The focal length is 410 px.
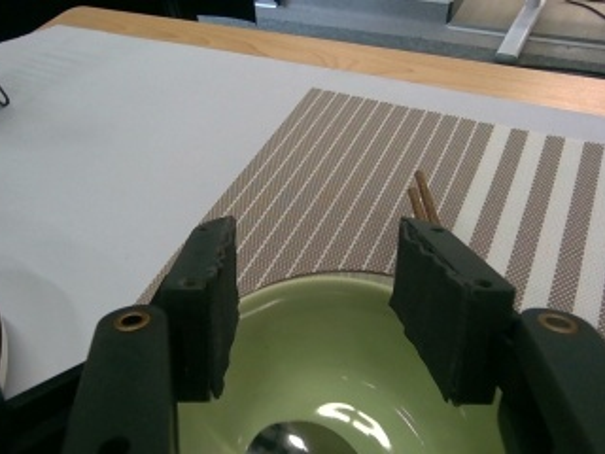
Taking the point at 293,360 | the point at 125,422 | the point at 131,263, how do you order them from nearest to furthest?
the point at 125,422 → the point at 293,360 → the point at 131,263

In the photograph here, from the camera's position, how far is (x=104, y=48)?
0.458 metres

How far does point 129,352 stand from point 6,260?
0.284m

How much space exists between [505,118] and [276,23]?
1.709 m

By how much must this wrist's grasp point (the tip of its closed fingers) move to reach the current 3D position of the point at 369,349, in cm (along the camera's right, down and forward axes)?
(2.4, 4.3, 5.5)

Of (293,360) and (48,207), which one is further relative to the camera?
(48,207)

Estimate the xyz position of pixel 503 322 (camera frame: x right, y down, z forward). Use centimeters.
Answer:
(3.5, 1.7, 7.3)

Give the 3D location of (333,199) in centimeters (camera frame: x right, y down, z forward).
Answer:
(2.0, -1.9, 27.8)

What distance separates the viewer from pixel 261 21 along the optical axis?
1820mm

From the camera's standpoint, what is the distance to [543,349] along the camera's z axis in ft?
0.206

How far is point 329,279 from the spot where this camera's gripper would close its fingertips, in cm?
4.8

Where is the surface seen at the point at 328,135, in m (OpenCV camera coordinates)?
(0.019, -0.071, 0.320)

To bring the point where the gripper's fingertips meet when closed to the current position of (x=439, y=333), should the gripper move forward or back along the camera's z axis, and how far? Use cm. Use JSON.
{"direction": "back", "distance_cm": 3.2}

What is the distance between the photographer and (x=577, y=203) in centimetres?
25.7

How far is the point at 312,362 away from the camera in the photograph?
17.9 cm

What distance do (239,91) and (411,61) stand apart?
0.563ft

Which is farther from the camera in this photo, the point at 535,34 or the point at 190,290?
the point at 535,34

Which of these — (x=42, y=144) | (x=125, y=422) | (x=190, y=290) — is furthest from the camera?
(x=42, y=144)

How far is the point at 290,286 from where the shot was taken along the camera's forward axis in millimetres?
158

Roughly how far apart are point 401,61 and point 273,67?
0.127 meters

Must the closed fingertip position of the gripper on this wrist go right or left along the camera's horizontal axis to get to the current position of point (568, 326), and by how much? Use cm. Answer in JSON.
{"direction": "right", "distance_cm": 4.0}

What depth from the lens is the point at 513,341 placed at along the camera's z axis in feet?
0.232

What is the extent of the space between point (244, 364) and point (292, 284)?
0.040 m

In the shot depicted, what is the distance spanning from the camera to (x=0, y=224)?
0.983 feet

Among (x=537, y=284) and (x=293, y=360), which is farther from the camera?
(x=537, y=284)

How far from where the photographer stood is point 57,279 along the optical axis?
0.262m

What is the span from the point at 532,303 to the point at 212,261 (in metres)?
0.199
